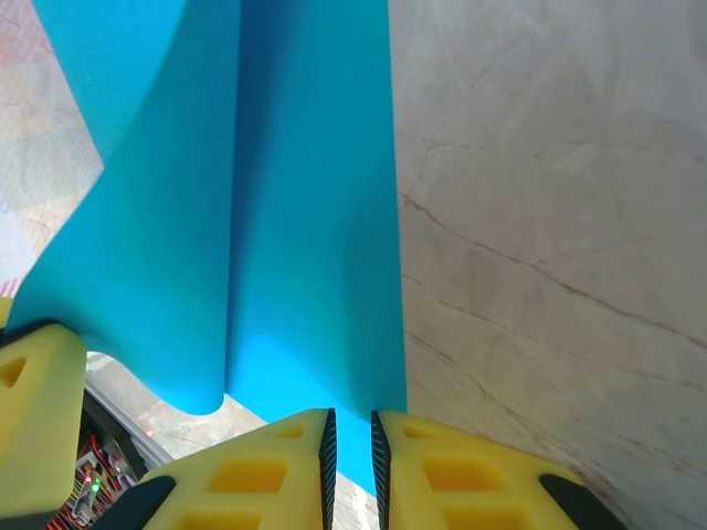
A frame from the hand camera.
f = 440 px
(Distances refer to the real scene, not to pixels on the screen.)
* **Euclidean distance the spot at pixel (338, 309) to the spot at pixel (81, 76):** 8.2 cm
* **depth at the spot at pixel (530, 398):** 6.4 cm
* **viewer distance to the spot at pixel (81, 76):** 10.1 cm
* **depth of the spot at pixel (415, 123):** 5.5 cm
